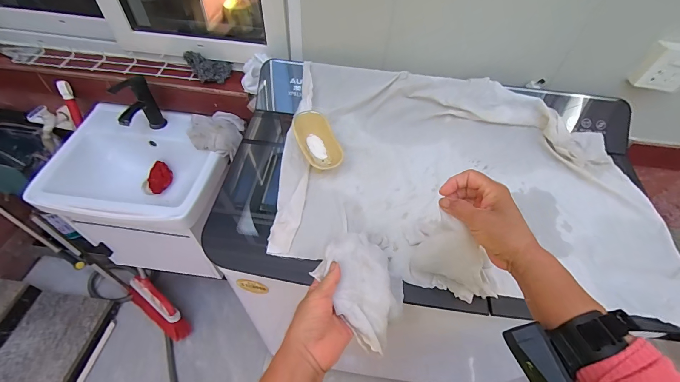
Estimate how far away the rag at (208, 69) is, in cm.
86.9
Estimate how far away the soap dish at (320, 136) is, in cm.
64.1
